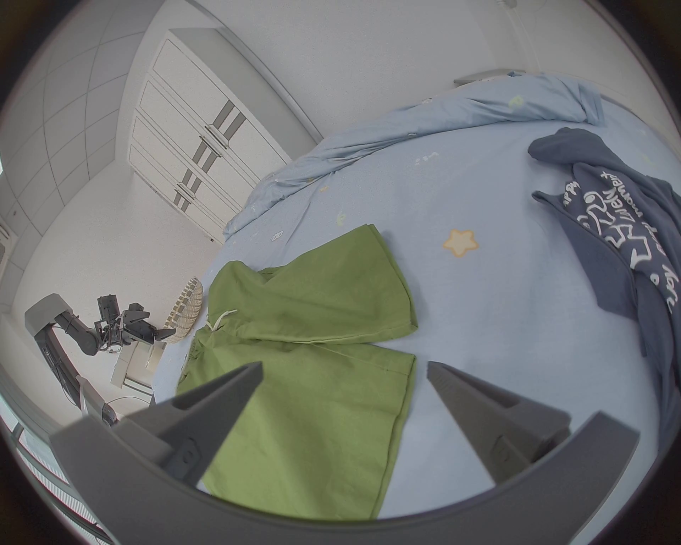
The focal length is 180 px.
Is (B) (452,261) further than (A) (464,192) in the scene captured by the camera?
No

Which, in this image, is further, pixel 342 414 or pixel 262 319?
pixel 262 319

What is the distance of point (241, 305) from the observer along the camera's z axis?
0.941 ft

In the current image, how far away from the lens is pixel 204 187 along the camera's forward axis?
53.53 inches

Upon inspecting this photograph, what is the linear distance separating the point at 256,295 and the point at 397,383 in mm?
233

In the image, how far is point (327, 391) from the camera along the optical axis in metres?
0.14

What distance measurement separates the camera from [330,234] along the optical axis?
0.32 meters

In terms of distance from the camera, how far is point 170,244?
5.519ft

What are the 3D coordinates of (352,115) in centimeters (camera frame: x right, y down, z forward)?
(10.4, -122.2, 115.2)

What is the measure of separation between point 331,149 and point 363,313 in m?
0.58

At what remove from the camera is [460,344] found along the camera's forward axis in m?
0.11

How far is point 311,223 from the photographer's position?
401 millimetres

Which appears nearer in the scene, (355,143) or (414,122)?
(414,122)

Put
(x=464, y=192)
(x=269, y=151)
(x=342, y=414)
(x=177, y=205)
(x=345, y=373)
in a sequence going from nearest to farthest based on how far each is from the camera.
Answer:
(x=342, y=414), (x=345, y=373), (x=464, y=192), (x=269, y=151), (x=177, y=205)

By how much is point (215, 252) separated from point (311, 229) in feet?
7.54

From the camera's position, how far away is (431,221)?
0.658ft

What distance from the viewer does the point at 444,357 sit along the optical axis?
115 mm

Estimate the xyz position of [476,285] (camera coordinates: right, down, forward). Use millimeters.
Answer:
(114, 10, 129)

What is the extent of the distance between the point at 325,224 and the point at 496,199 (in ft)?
0.94

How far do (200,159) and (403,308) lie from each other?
181.2 centimetres

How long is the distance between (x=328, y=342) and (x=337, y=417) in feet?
0.22

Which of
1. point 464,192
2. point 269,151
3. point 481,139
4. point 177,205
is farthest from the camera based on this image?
point 177,205

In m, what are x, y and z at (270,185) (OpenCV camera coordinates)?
(-0.324, -0.414, 0.792)
